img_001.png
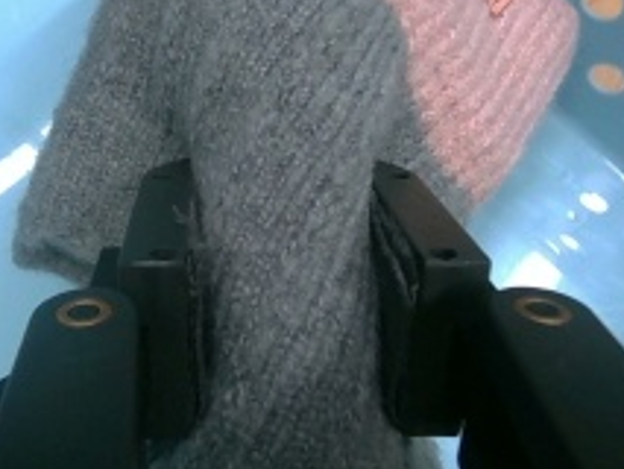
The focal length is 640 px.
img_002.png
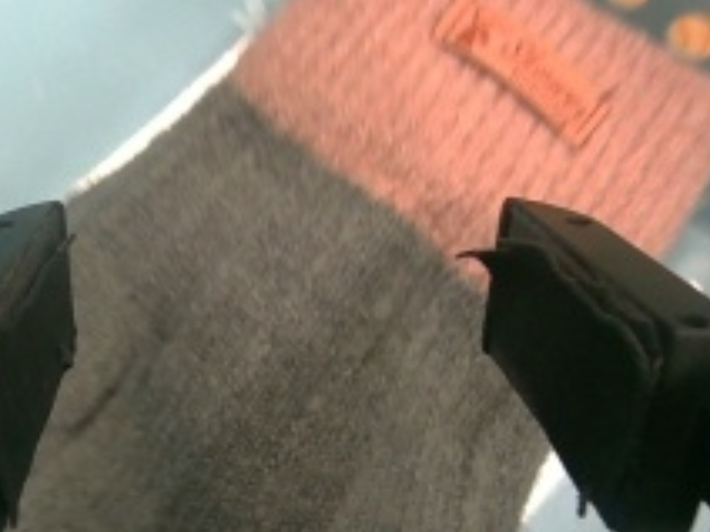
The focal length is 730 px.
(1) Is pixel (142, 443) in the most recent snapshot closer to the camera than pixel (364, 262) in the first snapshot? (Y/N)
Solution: N
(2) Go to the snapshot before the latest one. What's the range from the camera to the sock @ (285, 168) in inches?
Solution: 3.5 in
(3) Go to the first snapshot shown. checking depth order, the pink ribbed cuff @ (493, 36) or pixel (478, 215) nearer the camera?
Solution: the pink ribbed cuff @ (493, 36)
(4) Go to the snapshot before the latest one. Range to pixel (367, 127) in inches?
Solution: 3.7 in
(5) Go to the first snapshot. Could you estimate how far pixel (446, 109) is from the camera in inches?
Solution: 4.3 in
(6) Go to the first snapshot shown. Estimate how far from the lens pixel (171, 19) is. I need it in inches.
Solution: 3.9 in
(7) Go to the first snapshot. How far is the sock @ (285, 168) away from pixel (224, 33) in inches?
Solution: 0.9 in
